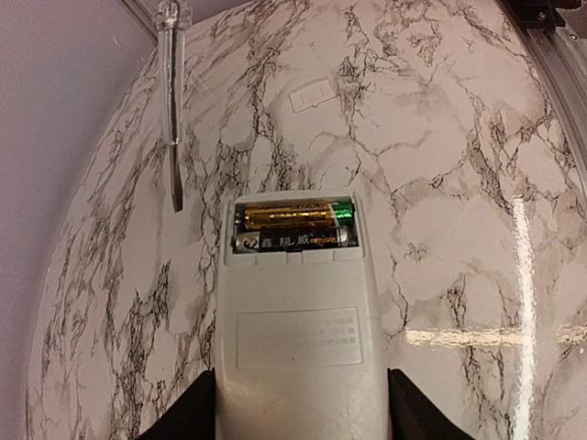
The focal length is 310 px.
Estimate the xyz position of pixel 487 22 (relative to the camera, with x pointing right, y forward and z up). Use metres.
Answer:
(0.233, 0.276, 0.252)

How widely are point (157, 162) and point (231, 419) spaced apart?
37.8 cm

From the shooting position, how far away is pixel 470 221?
0.205 m

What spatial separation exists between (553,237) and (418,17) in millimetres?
316

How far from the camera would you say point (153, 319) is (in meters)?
0.278

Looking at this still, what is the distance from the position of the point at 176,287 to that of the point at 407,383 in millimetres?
254

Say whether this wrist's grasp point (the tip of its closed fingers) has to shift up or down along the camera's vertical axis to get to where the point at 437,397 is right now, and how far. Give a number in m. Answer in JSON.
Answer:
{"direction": "down", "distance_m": 0.058}

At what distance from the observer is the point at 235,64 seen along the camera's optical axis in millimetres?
416

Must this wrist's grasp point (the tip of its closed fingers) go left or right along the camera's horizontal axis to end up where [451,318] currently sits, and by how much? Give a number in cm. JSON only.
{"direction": "right", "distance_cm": 10.1}

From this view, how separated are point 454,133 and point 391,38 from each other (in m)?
0.169

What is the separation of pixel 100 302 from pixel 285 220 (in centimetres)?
33.1

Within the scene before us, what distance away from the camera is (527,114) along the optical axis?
0.708 ft

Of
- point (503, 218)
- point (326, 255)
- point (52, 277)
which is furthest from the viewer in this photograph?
point (52, 277)

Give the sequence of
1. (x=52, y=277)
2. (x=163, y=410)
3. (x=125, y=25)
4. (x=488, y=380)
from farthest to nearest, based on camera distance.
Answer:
(x=125, y=25), (x=52, y=277), (x=163, y=410), (x=488, y=380)

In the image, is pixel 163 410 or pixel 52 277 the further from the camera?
pixel 52 277

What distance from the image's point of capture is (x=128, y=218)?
14.12 inches

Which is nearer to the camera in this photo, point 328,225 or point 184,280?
point 328,225

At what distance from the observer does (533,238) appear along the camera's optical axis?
0.180m

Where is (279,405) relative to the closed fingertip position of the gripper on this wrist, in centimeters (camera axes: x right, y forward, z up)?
(-0.7, -1.5, 0.2)

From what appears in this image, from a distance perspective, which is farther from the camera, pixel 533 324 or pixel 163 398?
pixel 163 398

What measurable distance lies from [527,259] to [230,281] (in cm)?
19.9

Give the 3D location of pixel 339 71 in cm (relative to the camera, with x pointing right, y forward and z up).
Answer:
(4.7, 32.2, 17.8)

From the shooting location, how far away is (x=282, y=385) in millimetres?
81

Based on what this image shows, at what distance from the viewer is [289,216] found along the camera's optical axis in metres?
0.116

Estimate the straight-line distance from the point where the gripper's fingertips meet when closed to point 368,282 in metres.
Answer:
0.041

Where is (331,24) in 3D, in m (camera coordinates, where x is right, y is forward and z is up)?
(0.046, 0.375, 0.288)

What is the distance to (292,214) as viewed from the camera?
0.381 ft
